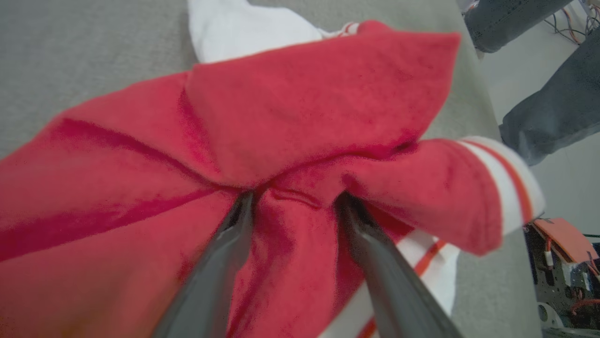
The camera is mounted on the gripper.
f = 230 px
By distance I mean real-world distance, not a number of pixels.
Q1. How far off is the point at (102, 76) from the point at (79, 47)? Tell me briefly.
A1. About 2.5 centimeters.

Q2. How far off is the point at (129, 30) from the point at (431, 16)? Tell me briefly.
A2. About 23.3 centimeters.

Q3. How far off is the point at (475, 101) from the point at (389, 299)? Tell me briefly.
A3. About 19.2 centimeters.

